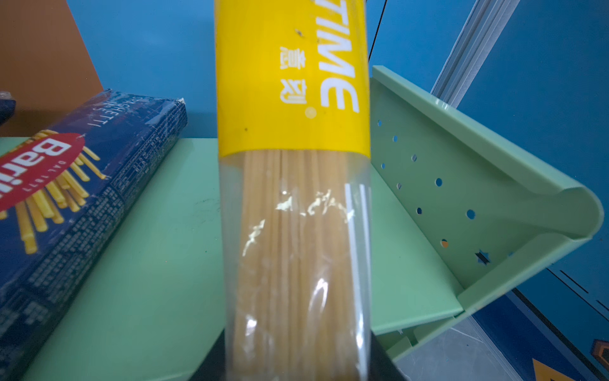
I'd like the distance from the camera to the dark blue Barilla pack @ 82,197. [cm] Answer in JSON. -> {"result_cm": 11.7}
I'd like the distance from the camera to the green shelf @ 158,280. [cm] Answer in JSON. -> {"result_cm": 12.4}
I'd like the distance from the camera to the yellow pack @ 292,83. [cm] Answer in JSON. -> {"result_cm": 7.0}
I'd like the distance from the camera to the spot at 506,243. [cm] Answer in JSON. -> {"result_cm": 11.9}
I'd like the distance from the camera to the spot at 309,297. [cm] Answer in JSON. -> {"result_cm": 5.5}
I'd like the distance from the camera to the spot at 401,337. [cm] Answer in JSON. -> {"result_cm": 19.5}
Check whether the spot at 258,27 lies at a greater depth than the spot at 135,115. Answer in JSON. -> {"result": false}
